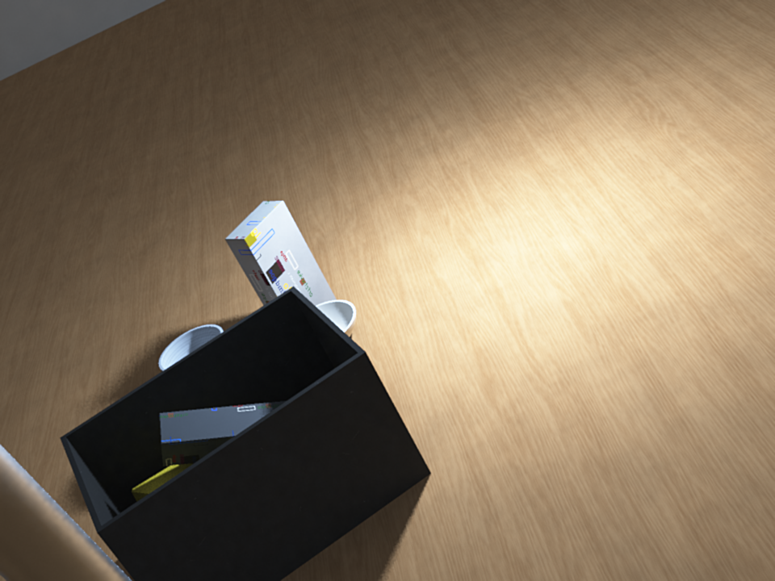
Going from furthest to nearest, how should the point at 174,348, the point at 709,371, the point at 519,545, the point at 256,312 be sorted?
the point at 174,348, the point at 256,312, the point at 709,371, the point at 519,545

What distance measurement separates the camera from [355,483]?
1.109 meters

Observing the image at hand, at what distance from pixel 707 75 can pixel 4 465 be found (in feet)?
4.039

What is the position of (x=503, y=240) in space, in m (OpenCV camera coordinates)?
(0.155, -0.068, 1.468)

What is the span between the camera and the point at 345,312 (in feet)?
4.749

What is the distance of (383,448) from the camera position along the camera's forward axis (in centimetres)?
111.0

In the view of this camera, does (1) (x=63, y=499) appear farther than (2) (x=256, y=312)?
Yes

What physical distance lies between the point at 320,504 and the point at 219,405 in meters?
0.202

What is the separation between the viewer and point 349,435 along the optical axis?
3.567 ft

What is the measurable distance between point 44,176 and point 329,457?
168.3cm

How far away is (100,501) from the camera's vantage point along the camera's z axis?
3.635 ft

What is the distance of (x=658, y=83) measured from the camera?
165.1cm

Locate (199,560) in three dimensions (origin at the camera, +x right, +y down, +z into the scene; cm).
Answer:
(-18.2, 26.1, 106.0)

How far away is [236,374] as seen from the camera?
123.2 cm

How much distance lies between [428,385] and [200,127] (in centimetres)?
126.2

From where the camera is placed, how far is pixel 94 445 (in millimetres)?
1186

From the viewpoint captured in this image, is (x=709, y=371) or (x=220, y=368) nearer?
(x=709, y=371)

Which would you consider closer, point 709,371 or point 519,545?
point 519,545

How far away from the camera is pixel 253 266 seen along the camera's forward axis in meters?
1.422

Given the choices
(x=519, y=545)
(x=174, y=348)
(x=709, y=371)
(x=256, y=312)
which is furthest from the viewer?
(x=174, y=348)

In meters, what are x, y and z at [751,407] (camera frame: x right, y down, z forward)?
(0.344, 0.111, 1.036)

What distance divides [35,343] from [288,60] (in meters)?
0.980

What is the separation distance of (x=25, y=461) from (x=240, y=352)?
0.472 metres
